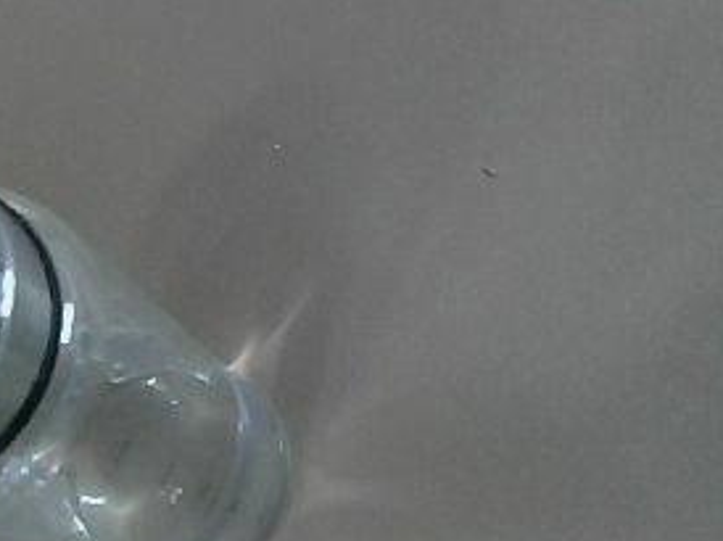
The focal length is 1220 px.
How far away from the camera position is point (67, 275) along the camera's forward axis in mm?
196

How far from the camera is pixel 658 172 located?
335 mm

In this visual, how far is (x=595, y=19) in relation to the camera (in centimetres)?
35.0

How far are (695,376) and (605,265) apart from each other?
0.120ft

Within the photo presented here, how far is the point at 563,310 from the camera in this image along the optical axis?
0.329m

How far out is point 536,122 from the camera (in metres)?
0.344

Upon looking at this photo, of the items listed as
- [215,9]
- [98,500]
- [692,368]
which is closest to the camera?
[98,500]

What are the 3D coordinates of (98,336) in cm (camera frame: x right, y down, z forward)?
(-4.4, 1.1, 20.1)

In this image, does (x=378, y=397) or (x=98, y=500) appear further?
(x=378, y=397)

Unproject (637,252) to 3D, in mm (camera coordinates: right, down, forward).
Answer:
(73, -5, 330)

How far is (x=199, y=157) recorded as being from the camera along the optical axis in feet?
1.178

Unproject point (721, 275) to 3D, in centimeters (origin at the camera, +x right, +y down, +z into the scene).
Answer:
(9.3, 0.1, 32.5)

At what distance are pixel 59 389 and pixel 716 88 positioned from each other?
21.8 centimetres

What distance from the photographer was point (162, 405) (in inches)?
9.34

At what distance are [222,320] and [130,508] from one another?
10.9cm

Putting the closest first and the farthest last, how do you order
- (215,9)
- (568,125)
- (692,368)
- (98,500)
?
(98,500) → (692,368) → (568,125) → (215,9)

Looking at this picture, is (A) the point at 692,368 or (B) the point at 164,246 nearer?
(A) the point at 692,368

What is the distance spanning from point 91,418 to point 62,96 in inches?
7.56

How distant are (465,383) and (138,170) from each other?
0.383ft

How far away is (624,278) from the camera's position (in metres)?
0.329

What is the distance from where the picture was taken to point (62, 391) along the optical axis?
0.191m

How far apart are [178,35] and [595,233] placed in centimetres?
14.0
